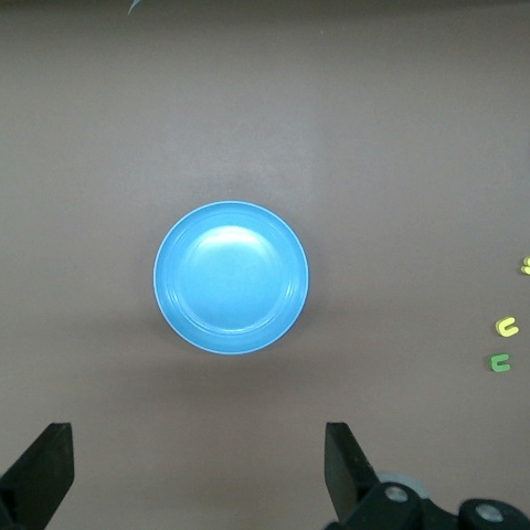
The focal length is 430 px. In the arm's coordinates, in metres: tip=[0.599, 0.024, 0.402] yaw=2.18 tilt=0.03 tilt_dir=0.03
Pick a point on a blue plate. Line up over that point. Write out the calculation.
Blue plate: at (232, 277)
Spot straight below the gripper: (225, 281)
Error right in the picture ≈ 0.010 m
Error up in the picture ≈ 0.005 m
Picture right, in the arm's axes = (cos(yaw), sin(yaw)) = (cos(2.18), sin(2.18)) = (-0.572, 0.820)
Picture up, in the arm's axes = (-sin(yaw), cos(yaw)) = (-0.820, -0.572)
Move = error right * picture right + error up * picture up = 0.010 * (-0.572, 0.820) + 0.005 * (-0.820, -0.572) = (-0.010, 0.005) m
Target = tip + move = (0.599, 0.024) + (-0.010, 0.005) = (0.589, 0.029) m
Distance to move = sqrt((-0.010)^2 + 0.005^2) = 0.011 m
Lined up to begin with (within 0.02 m)? 0.011 < 0.02, so yes
